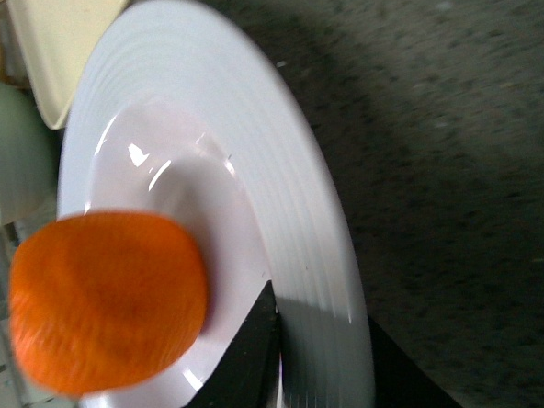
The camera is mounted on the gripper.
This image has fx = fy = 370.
1. Check whether the spot at pixel (373, 347) lies at a greater depth than the spot at pixel (167, 12). Write 1 for yes and 0 for no.
0
2. Are the camera and the spot at pixel (243, 373) more than 0.04 m apart? Write 1 for yes and 0 for no.
1
3. Depth reading at the spot at pixel (104, 114)? Use metres.
Roughly 0.158 m.
4. How far does the spot at pixel (399, 93) lie from the point of view of this shot? Use metres.
Roughly 0.090 m.
5. Give an estimate of the distance between the spot at pixel (461, 198) and the spot at pixel (167, 12). Use metres.
Roughly 0.090 m.
6. depth of the spot at pixel (473, 15)
Use metres.
Roughly 0.074 m.
7. The spot at pixel (461, 198) closer than 0.06 m to the lens? Write 1 for yes and 0 for no.
0
